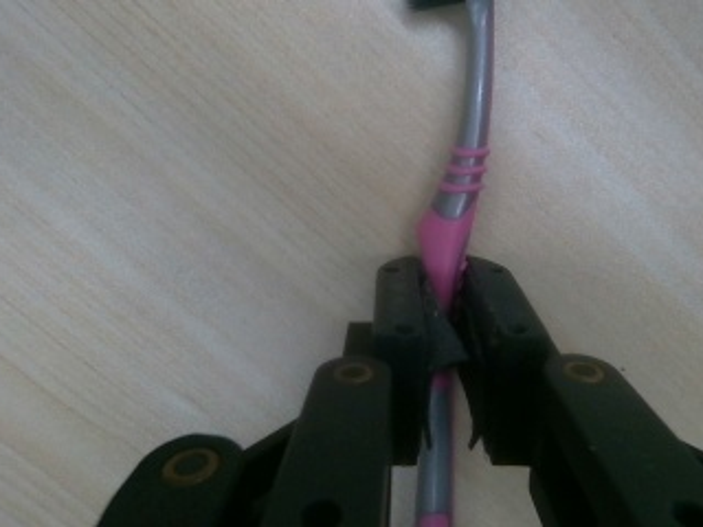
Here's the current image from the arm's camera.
Q1. What's the range from the camera to the desk at (148, 165)? A rough figure will do.
A1. about 115 mm

Q2. Tell me whether point (668, 365) is closer to the camera than point (62, 394). True or false?
A2. true

Q3. How much distance separates the camera from point (455, 207)? A rough figure will do.
A3. about 86 mm

Q4. Give me the range from the camera to point (176, 271). A rough figure will do.
A4. about 120 mm

Q5. Depth of point (56, 284) from the viewer? A rough figure will do.
A5. about 125 mm

Q6. Does the gap between the lens and point (82, 231) exceed 300 mm? True or false?
A6. false

